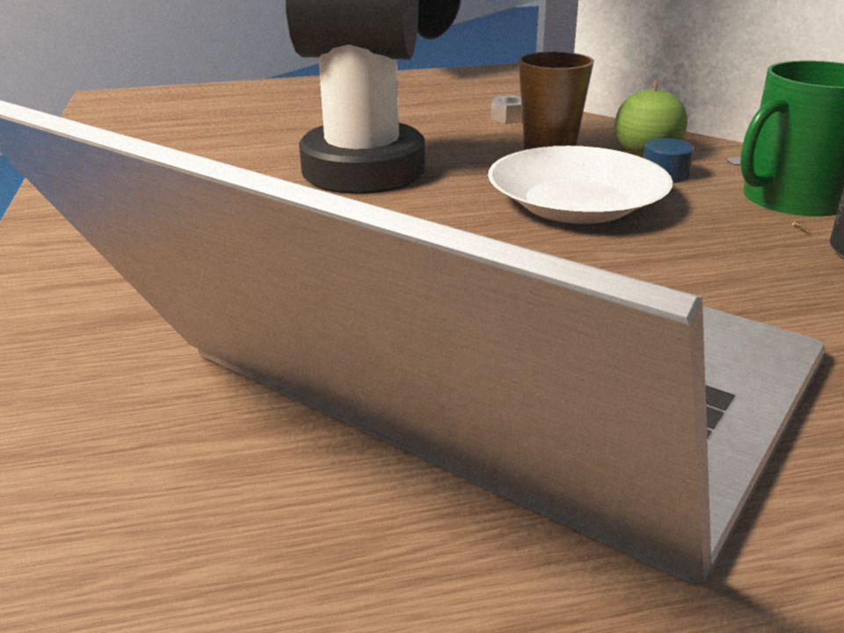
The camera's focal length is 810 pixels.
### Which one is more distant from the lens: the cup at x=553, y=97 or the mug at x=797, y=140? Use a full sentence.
Between the cup at x=553, y=97 and the mug at x=797, y=140, the greater distance from the camera belongs to the cup.

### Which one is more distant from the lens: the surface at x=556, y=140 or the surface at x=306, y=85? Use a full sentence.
Between the surface at x=556, y=140 and the surface at x=306, y=85, the greater distance from the camera belongs to the surface at x=306, y=85.

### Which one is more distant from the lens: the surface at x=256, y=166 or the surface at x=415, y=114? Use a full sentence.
Between the surface at x=256, y=166 and the surface at x=415, y=114, the greater distance from the camera belongs to the surface at x=415, y=114.

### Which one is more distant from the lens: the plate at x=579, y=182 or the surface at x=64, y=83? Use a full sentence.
Between the plate at x=579, y=182 and the surface at x=64, y=83, the greater distance from the camera belongs to the surface at x=64, y=83.

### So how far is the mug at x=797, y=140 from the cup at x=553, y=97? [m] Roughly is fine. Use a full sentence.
A straight line from the mug at x=797, y=140 to the cup at x=553, y=97 would be 0.22 m long.

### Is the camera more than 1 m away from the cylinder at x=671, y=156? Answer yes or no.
No

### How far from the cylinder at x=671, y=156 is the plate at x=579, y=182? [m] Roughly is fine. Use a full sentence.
The straight-line distance between the plate at x=579, y=182 and the cylinder at x=671, y=156 is 0.08 m.

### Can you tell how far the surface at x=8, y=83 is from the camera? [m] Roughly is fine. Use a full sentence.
In camera coordinates, the surface at x=8, y=83 has a depth of 2.76 m.

